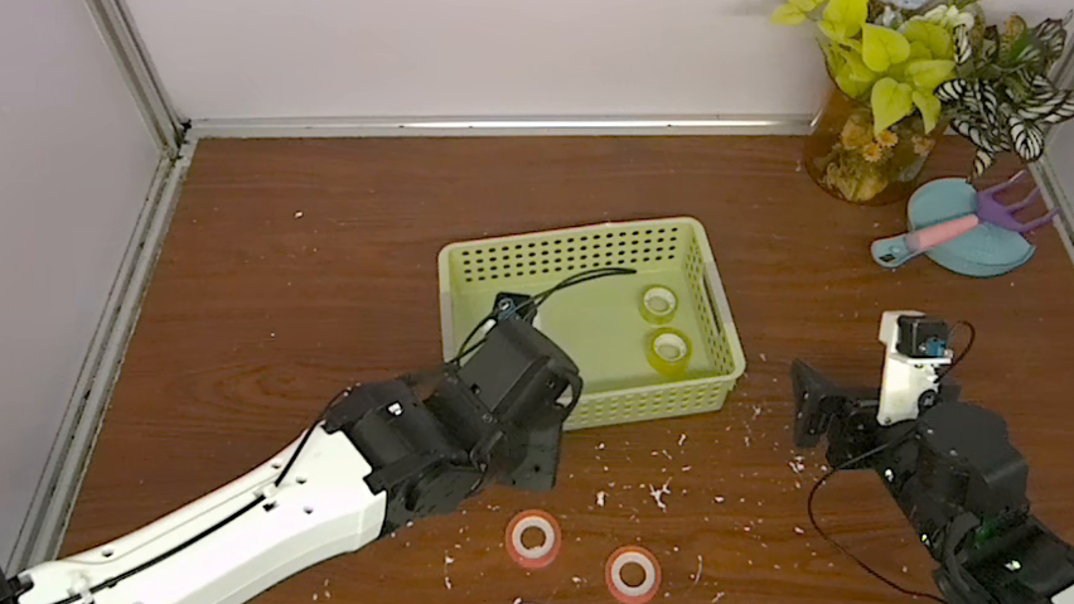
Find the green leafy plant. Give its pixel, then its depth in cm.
(986, 86), 91.3 cm
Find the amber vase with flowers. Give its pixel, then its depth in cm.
(860, 160), 110.4 cm
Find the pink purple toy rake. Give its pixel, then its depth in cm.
(990, 212), 113.3 cm
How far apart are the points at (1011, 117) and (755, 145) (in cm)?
34.9
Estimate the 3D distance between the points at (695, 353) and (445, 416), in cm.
46.2
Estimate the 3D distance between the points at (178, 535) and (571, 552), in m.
0.482
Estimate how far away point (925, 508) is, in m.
0.683
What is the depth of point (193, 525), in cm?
47.7
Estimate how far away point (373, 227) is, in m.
1.134
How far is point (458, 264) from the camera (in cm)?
101.9
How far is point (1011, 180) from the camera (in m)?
1.166
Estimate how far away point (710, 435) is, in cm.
94.9
